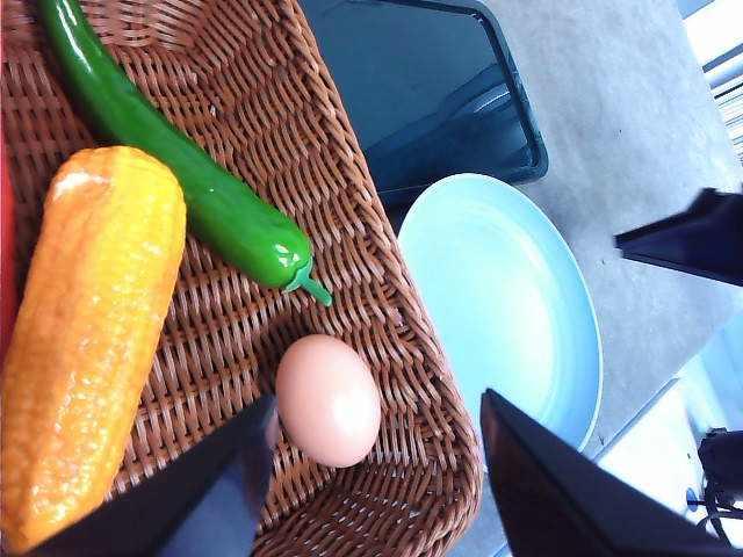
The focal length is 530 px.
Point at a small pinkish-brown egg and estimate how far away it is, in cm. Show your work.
Location: (329, 399)
Opposite edges: (328, 335), (328, 467)
Size in pixels = 467 - 335 = 132 px
Actual size ≈ 5.6 cm
Depth = focal length * actual size / size in pixels = 530 * 5.6 / 132 = 22.5 cm
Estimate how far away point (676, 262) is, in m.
0.36
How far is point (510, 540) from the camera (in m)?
0.10
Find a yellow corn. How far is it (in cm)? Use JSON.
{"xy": [87, 337], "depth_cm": 16.8}
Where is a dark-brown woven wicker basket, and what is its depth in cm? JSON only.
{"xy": [394, 324], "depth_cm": 24.8}
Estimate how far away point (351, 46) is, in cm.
35.3
